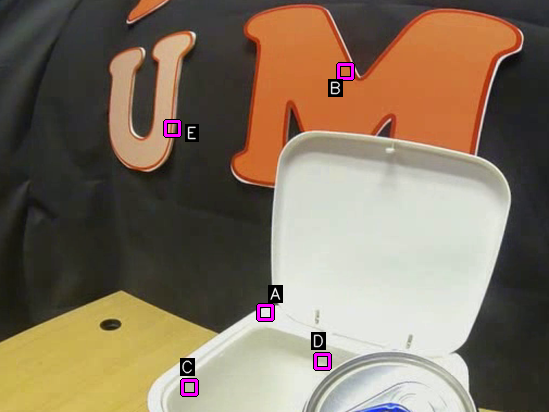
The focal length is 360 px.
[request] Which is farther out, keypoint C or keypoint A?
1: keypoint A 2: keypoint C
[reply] 1
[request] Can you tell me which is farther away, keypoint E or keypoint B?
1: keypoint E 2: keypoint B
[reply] 1
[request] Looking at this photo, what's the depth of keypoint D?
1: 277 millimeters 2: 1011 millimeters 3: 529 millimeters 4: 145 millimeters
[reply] 1
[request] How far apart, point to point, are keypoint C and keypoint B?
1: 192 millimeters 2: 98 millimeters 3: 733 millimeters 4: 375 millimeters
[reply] 4
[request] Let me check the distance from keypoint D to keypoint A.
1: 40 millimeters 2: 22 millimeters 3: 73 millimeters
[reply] 3
